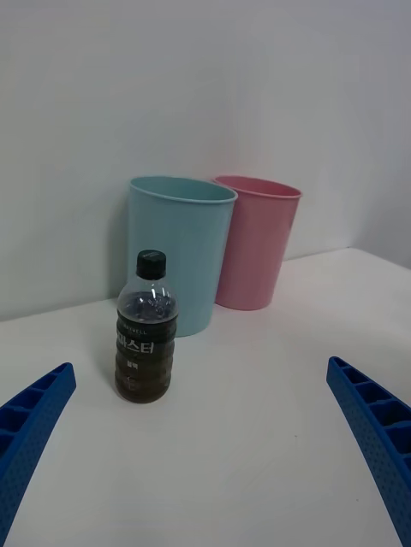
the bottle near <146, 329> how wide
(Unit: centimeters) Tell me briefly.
The physical width of the bottle near <146, 329> comes out to 6.6 centimeters.
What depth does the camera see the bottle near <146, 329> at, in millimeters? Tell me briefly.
The estimated depth of the bottle near <146, 329> from the camera is 356 millimeters.
